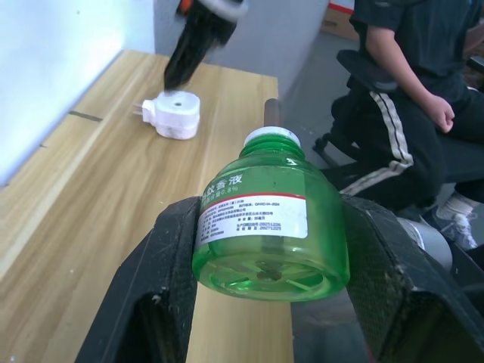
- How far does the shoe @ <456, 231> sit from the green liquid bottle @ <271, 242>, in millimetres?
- 1285 millimetres
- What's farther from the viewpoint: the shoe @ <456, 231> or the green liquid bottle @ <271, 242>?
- The shoe
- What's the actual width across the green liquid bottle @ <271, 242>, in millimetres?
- 38 millimetres
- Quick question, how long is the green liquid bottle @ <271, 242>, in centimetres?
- 5.7 centimetres
